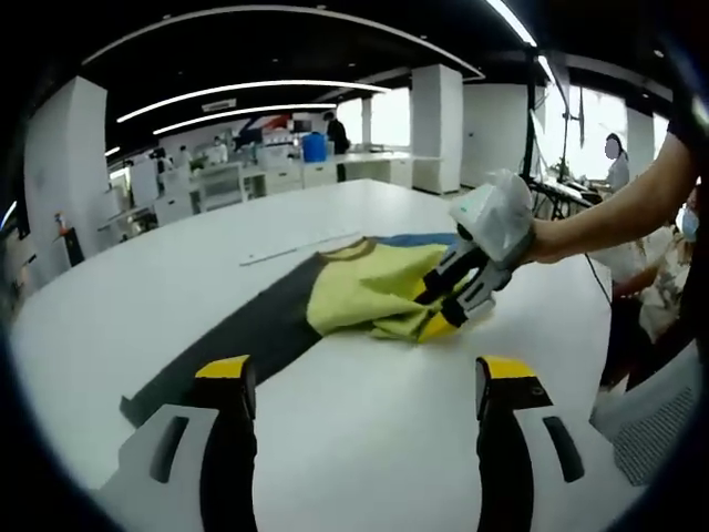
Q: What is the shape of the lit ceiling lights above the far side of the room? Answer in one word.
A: Curved
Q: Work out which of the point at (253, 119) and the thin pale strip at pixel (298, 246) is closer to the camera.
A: The thin pale strip at pixel (298, 246).
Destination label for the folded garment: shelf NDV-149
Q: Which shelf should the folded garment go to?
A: Shelf NDV-149
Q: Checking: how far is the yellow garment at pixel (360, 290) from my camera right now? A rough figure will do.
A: About 322mm.
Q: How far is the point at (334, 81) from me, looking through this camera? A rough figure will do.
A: About 4269mm.
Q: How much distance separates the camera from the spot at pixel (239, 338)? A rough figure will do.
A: About 265mm.
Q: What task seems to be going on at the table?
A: Handling or folding a garment
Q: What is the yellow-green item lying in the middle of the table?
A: It is a piece of clothing with long sleeves that looks like a shirt or sweater.
